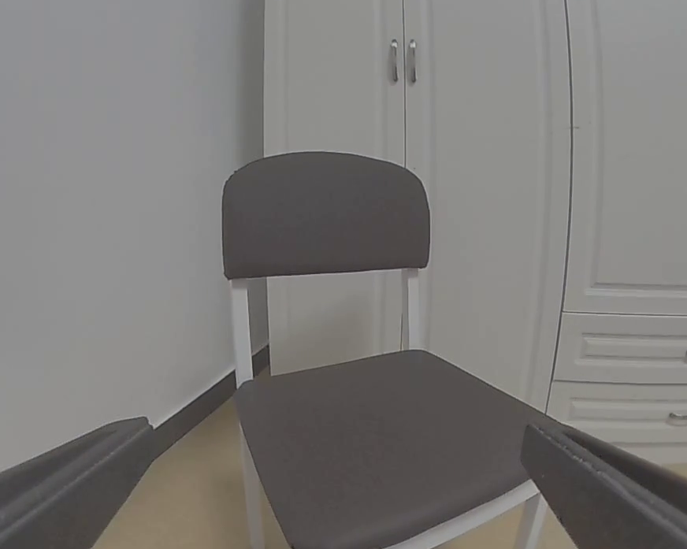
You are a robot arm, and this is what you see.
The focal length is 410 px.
Judging by eye, the point at (287, 32) is 0.986 m from the camera.
Of the point at (482, 457) and the point at (52, 246), the one nearer the lens is the point at (482, 457).
The depth of the point at (447, 391) is 0.623 m.
For the point at (338, 310) versus the point at (218, 408), closer to the camera is the point at (338, 310).
The picture puts the point at (262, 309) at a depth of 1.450 m.
